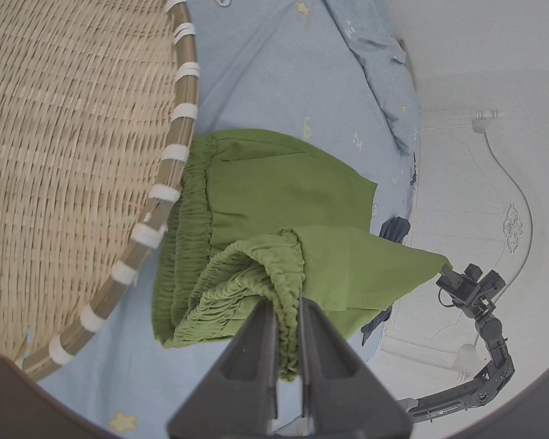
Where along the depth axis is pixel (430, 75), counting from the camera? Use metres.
~1.133 metres

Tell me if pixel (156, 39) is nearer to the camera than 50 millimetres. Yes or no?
No

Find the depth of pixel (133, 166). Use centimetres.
~12.2 centimetres

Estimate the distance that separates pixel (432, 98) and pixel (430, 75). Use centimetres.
~27.3 centimetres

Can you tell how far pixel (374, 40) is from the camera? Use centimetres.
~38.7 centimetres

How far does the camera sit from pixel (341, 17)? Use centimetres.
~31.9 centimetres

